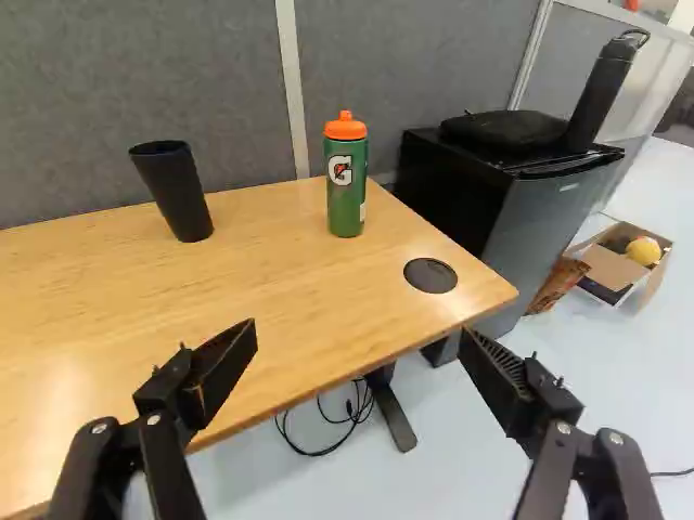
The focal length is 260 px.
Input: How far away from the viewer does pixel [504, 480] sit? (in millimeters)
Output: 771 mm
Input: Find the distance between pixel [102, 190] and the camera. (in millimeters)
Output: 574 mm
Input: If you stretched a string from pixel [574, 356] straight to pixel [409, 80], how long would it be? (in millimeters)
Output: 1295 mm
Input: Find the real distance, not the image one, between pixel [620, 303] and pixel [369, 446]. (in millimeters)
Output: 1493 mm
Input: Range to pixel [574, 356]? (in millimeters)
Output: 1121 mm
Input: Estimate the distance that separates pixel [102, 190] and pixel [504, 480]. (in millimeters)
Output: 1337 mm
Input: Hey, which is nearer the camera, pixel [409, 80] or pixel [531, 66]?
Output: Pixel [409, 80]
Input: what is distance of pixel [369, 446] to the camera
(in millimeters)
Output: 835 mm
